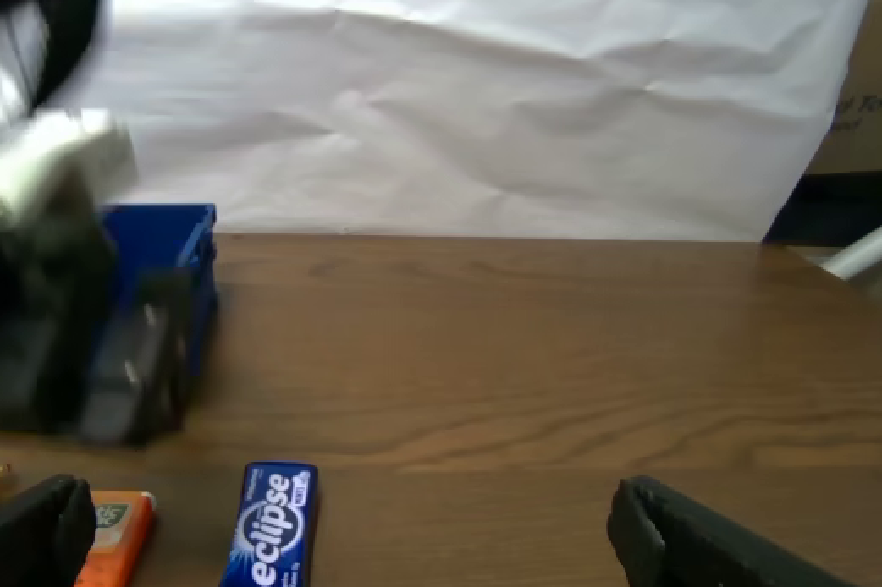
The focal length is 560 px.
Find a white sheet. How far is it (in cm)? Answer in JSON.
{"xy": [496, 114], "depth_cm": 56.2}
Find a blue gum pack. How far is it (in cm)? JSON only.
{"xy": [270, 530], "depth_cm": 26.2}
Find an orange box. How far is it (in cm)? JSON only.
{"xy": [112, 530], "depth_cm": 26.6}
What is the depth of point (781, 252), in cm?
62.8
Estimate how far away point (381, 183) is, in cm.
59.2
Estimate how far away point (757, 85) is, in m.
0.560
